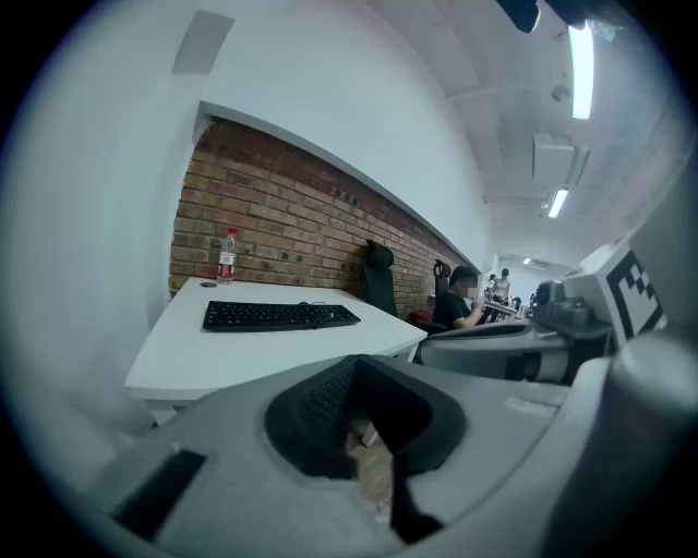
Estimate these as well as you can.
<question>What is the distance between the keyboard near (x=279, y=314) and the surface at (x=341, y=217), measured point to point? In millimeters, please.</question>
<answer>689</answer>
<question>What depth would a depth sensor at the camera report for the surface at (x=223, y=214)? In millimeters, please.</question>
<answer>554</answer>
<question>What's the camera depth reading for the keyboard near (x=279, y=314)? In millimeters, please.</question>
<answer>423</answer>
<question>Pick the nearer of the surface at (x=341, y=217) and the surface at (x=458, y=159).</question>
<answer>surface at (x=341, y=217)</answer>
